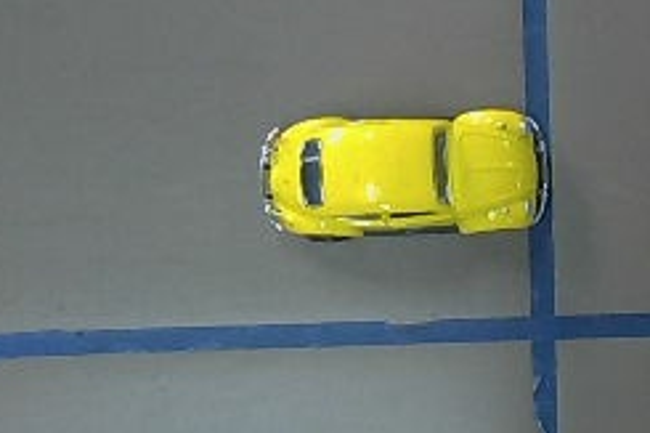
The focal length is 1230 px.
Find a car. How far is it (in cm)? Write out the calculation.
Position in the image: (407, 179)
Edges: (260, 181), (549, 169)
Span in pixels = √((549 - 260)² + (181 - 169)²) = 289 px
Physical span ≈ 11.4 cm
Distance from the camera = focal length · physical span / span in pixels = 1230 · 11.4 / 289 = 48.5 cm
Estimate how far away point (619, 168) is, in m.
0.504
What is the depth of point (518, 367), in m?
0.507
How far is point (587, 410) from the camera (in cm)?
50.7
